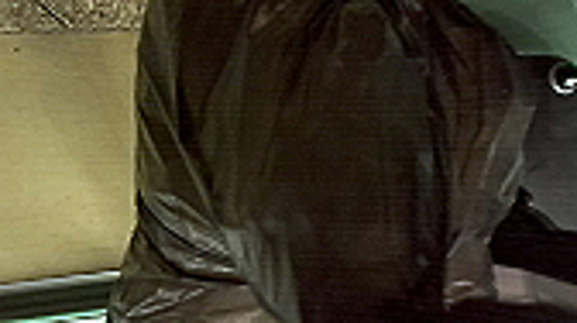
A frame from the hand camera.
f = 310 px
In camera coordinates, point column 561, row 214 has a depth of 51.8 cm.
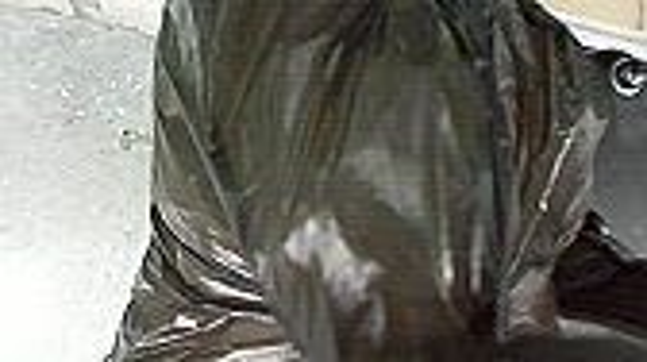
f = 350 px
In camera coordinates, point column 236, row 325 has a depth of 14.3 cm.
